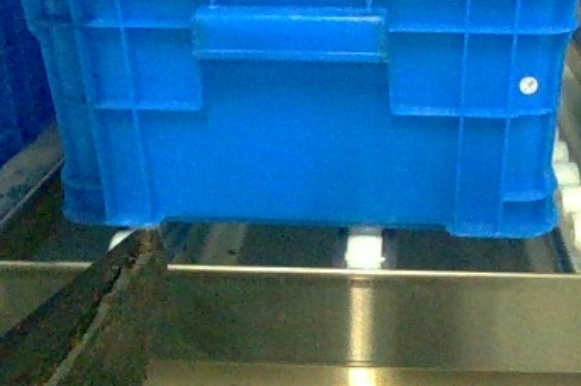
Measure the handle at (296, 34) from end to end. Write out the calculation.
Real size ≈ 10.2 cm
Edges: (193, 34), (385, 34)
Apparent size = 385 − 193 = 192 px
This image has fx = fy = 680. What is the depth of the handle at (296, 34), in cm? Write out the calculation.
Distance = focal length × real size / apparent size = 680 × 10.2 / 192 = 36.1 cm
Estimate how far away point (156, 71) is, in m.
0.39
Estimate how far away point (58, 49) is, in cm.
38.7
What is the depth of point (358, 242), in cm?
42.1
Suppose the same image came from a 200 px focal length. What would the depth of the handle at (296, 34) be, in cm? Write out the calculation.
Distance = focal length × real size / apparent size = 200 × 10.2 / 192 = 10.6 cm
